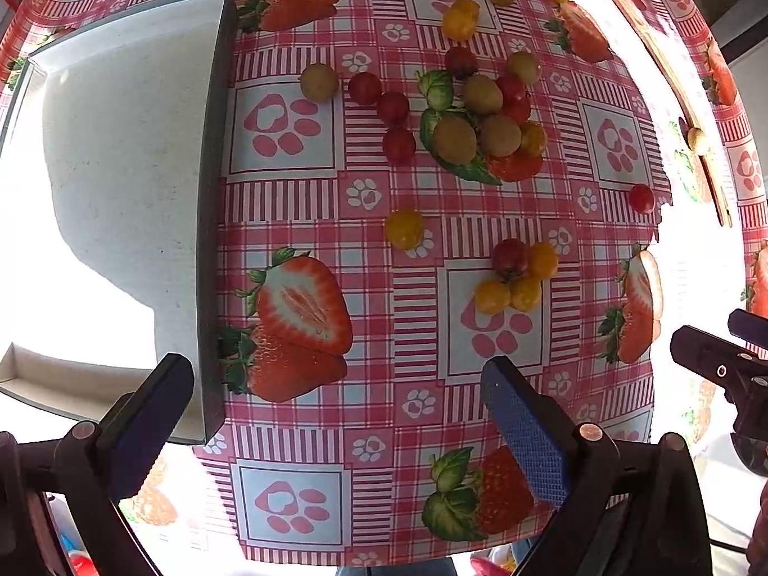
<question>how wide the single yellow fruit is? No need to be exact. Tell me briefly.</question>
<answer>Width-wise, the single yellow fruit comes in at 2 cm.</answer>
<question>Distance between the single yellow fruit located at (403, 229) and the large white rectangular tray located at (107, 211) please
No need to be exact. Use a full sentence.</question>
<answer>In the real scene, the single yellow fruit and the large white rectangular tray are separated by 19 cm, point to point.</answer>
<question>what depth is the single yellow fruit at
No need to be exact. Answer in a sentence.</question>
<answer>The distance between the camera and the single yellow fruit comes out to 18 cm.</answer>
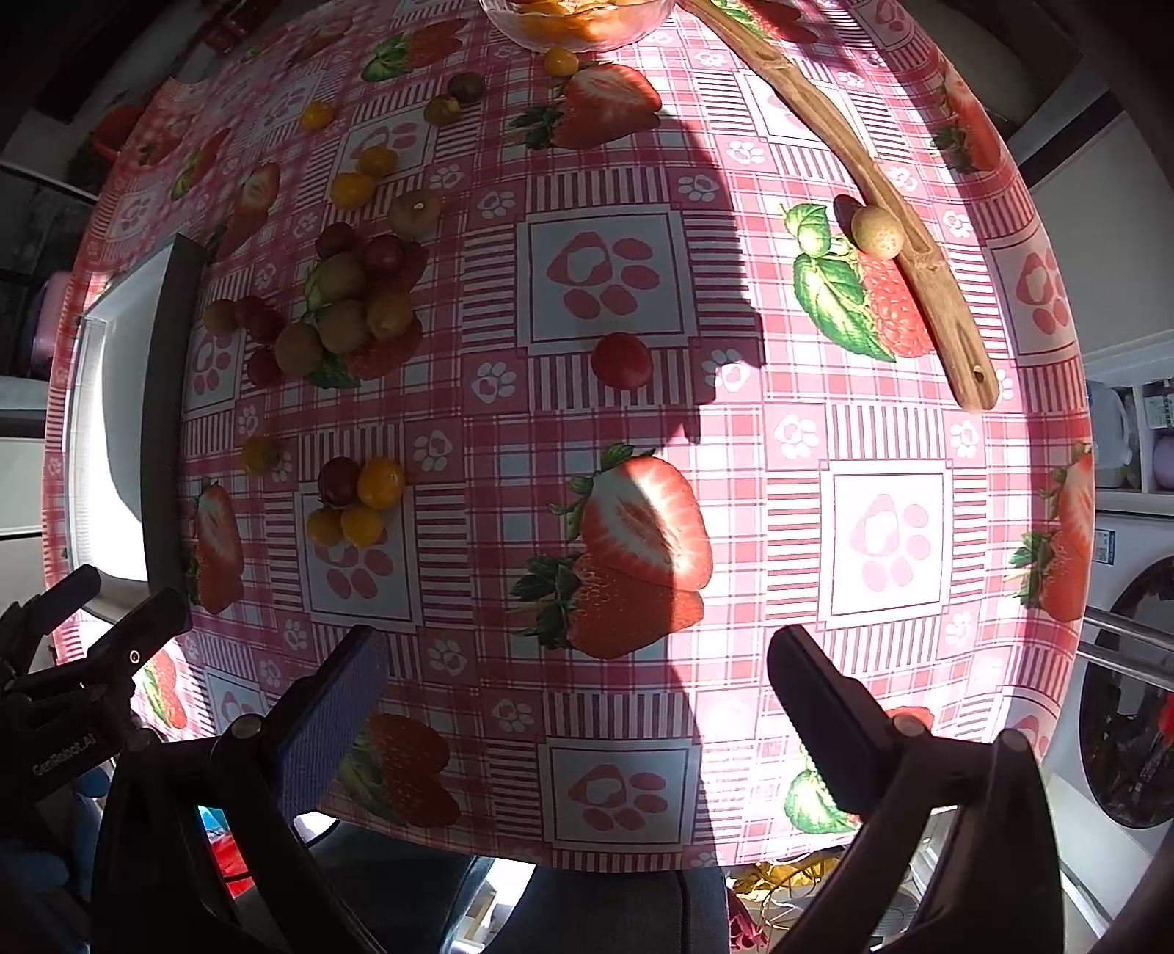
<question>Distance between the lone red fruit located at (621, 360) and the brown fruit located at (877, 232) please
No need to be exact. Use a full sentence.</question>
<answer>In the real scene, the lone red fruit located at (621, 360) and the brown fruit located at (877, 232) are separated by 14 cm, point to point.</answer>
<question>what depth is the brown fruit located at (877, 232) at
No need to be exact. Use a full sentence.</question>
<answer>The distance between the camera and the brown fruit located at (877, 232) comes out to 14 cm.</answer>
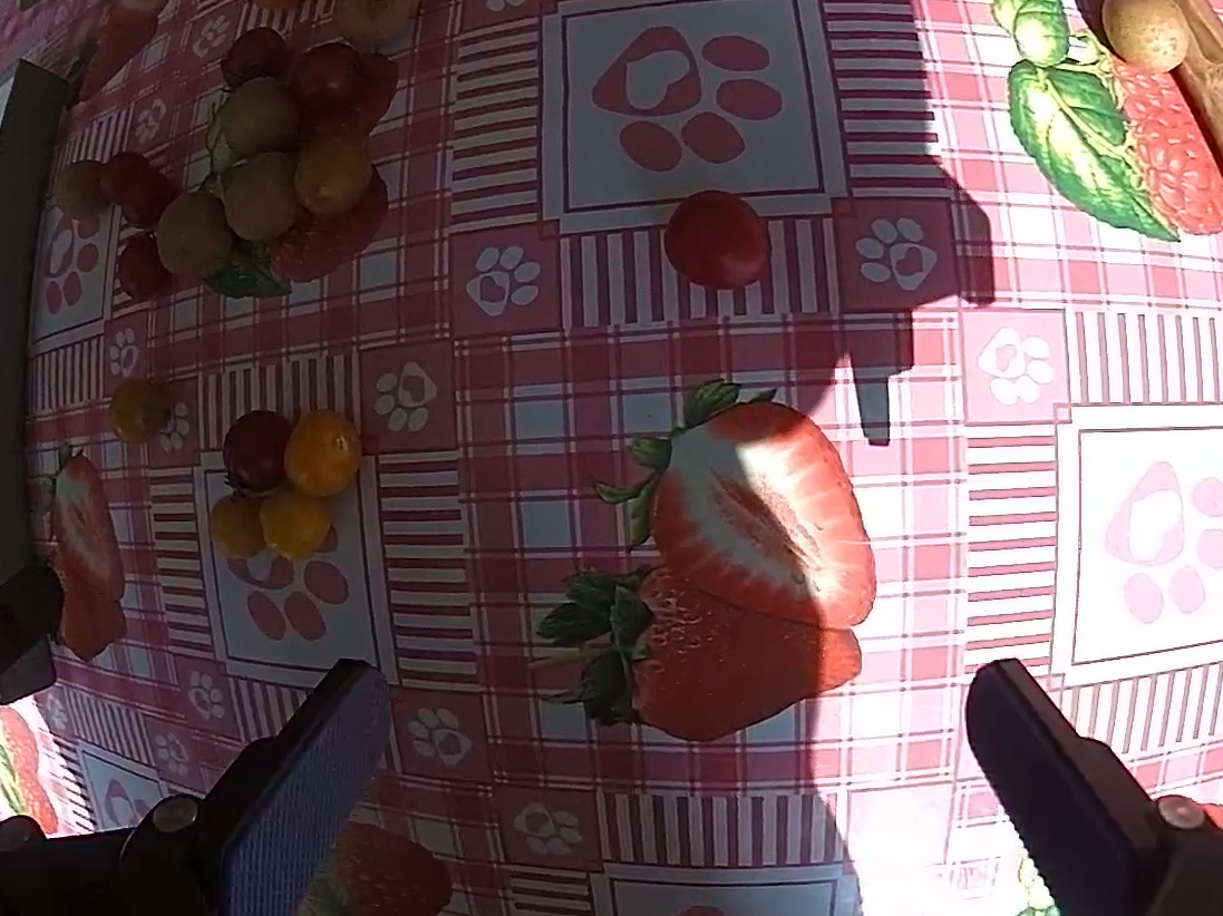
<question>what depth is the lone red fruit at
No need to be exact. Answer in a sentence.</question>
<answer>The distance between the camera and the lone red fruit comes out to 15 cm.</answer>
